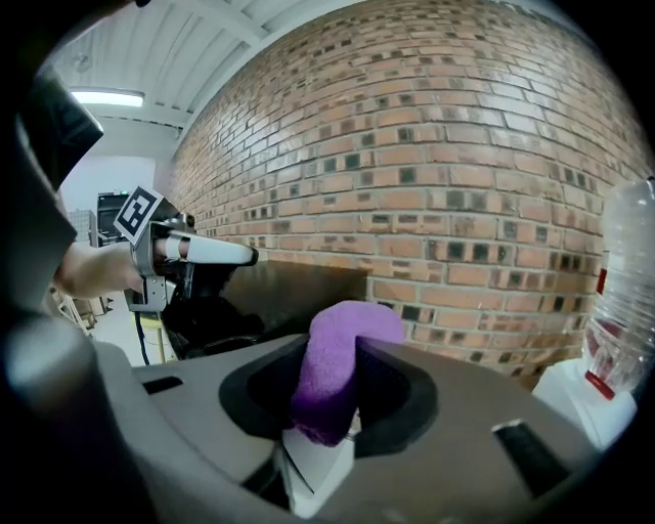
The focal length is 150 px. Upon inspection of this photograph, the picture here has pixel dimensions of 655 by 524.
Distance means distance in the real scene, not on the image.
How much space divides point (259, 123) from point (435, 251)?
0.880 meters

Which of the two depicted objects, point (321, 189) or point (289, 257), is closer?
point (321, 189)

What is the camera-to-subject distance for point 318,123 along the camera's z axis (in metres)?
0.424

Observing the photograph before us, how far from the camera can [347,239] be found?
0.445 m

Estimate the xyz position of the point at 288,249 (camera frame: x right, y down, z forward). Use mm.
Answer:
(-151, -34, 561)

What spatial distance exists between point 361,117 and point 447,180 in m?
0.307

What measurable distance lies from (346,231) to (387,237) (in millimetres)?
118

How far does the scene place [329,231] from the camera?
0.470 metres

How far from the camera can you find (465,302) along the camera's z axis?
314 mm

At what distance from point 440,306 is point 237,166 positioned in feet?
3.332

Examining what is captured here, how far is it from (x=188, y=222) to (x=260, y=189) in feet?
1.591

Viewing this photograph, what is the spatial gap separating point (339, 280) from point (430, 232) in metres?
0.254

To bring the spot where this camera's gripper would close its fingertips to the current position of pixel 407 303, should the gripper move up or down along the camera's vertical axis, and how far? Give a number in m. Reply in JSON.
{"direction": "down", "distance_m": 0.072}

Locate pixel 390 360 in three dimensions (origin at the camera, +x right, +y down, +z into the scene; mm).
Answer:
(31, 51, 65)

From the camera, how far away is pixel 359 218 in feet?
1.373

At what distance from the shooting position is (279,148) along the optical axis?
0.515 meters

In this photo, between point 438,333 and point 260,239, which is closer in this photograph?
point 438,333

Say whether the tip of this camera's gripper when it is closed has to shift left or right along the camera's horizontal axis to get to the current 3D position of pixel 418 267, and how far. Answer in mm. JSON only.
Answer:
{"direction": "right", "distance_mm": 237}

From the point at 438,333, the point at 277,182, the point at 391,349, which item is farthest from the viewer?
the point at 277,182

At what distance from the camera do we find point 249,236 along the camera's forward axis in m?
0.668

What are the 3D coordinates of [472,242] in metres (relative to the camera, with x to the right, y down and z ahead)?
(0.346, -0.039, 0.291)

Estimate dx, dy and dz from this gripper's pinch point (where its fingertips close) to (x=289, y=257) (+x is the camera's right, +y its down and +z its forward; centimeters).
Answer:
(-14.0, -5.6, 45.7)

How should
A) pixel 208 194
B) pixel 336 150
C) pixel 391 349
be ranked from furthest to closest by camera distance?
pixel 208 194
pixel 336 150
pixel 391 349

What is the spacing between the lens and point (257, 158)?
1.900ft

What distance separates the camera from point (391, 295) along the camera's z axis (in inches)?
16.03

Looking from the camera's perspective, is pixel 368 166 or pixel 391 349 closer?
pixel 391 349

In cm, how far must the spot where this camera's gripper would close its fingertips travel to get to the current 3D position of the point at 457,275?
39.2
